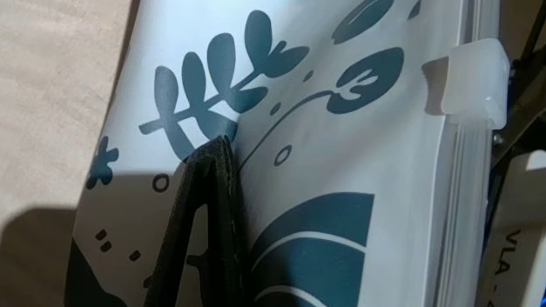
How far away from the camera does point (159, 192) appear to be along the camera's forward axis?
147 mm

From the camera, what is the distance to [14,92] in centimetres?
18.4

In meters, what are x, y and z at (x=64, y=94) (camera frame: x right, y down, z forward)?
(-0.073, -0.021, 0.189)

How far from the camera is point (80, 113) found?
0.190 m

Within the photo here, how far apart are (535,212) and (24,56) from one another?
327 millimetres

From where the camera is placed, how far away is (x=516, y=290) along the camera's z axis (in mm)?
365

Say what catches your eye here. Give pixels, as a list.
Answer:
- printed bag (322, 30)

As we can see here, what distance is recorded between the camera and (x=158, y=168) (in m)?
0.152

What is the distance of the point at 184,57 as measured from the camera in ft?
0.536

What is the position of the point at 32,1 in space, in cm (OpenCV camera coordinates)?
(-8.5, -5.4, 19.2)

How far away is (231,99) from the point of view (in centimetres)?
16.3

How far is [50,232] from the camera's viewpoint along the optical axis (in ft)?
0.592
